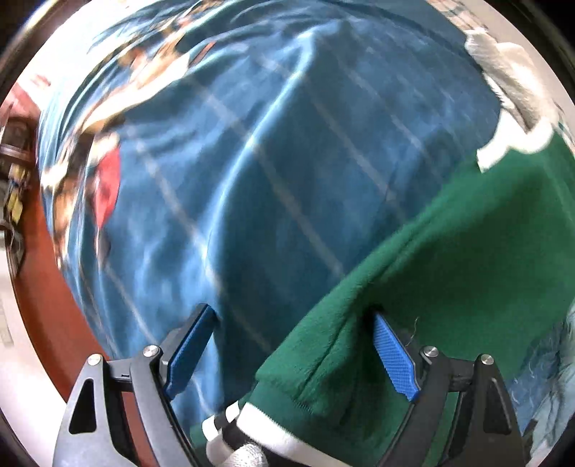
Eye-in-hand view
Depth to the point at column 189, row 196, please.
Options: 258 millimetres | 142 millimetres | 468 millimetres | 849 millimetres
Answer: 142 millimetres
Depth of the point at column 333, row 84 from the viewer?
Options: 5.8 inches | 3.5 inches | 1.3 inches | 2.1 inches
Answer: 5.8 inches
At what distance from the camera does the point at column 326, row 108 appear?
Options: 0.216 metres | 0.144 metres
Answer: 0.144 metres
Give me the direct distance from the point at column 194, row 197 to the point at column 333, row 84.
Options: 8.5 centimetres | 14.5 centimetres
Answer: 14.5 centimetres
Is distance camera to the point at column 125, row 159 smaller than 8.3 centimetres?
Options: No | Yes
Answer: No
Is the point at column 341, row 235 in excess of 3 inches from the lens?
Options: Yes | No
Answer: Yes
